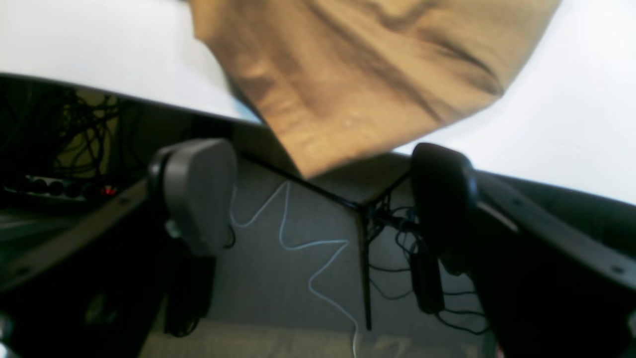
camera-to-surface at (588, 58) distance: 7 inches
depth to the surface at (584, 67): 7 inches
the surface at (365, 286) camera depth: 36 inches
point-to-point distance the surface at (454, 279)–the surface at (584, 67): 37 inches
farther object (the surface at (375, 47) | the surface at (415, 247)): The surface at (415, 247)
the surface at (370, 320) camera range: 36 inches
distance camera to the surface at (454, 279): 38 inches
